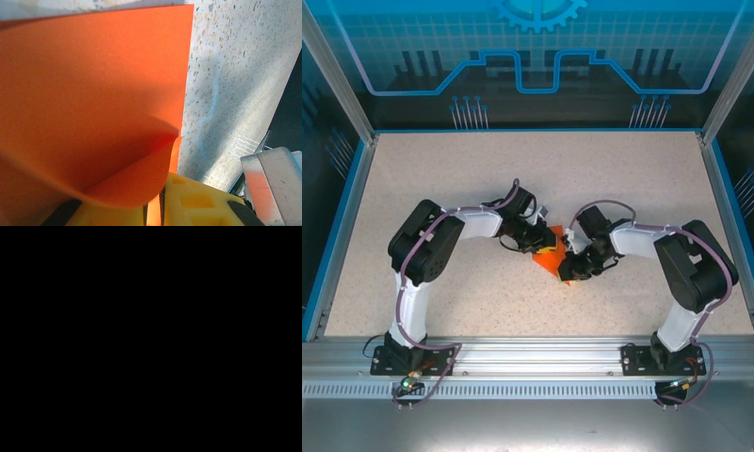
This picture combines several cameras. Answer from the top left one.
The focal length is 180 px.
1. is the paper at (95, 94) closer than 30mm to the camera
No.
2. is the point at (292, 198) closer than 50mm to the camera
No.
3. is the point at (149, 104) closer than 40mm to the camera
No.
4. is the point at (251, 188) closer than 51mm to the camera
No.
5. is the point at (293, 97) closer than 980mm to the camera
Yes.
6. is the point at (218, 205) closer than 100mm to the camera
Yes.
